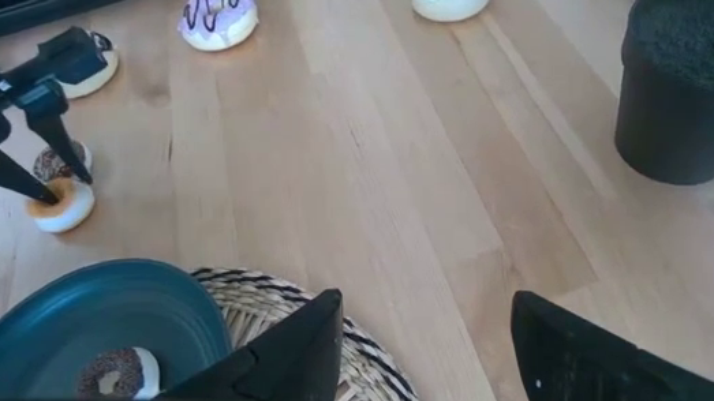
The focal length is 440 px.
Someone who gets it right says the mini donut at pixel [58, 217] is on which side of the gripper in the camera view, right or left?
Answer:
Left.
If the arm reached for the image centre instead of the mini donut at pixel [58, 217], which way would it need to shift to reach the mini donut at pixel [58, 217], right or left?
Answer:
Left.
